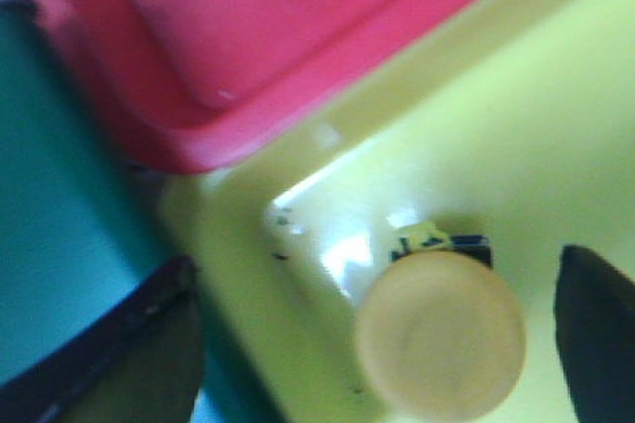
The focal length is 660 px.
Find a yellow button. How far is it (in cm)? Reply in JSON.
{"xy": [438, 338], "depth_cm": 14.9}
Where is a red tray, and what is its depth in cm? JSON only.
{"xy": [198, 57], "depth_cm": 24.2}
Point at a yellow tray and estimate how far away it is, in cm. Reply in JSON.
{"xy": [612, 104], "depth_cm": 21.9}
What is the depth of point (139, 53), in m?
0.232
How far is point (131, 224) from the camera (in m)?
0.173
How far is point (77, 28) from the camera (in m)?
0.216
